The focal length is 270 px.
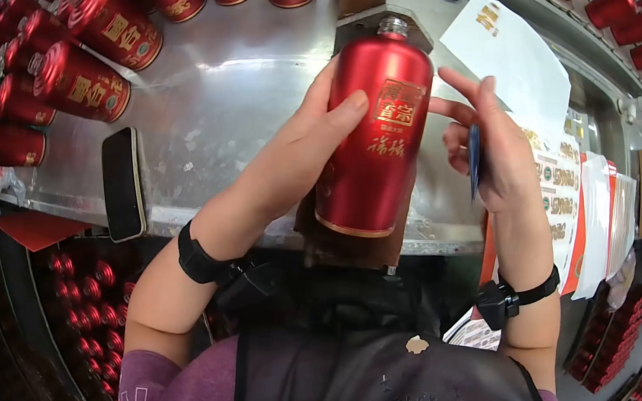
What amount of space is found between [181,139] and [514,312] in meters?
0.453

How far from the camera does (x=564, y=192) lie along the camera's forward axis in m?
0.303

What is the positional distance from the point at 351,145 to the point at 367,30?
0.379 feet

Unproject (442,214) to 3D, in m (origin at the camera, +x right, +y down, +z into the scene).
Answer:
(0.151, 0.018, 0.308)

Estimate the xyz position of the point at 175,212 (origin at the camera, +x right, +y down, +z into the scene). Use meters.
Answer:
(-0.188, 0.015, 0.305)

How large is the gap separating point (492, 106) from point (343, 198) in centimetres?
14.8

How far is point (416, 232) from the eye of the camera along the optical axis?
12.33 inches

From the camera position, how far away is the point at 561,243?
0.309 metres

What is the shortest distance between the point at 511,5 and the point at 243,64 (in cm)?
50.5

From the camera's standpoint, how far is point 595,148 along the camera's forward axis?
1.244 feet

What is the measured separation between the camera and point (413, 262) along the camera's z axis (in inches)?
16.98

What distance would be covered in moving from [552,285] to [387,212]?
8.16 inches

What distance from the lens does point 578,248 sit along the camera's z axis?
0.315m

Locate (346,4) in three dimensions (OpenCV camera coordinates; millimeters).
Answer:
(17, -173, 187)

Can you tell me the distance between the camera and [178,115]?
1.016ft

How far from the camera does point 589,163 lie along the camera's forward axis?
0.308 meters

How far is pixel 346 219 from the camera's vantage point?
228mm

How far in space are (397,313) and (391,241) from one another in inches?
4.24
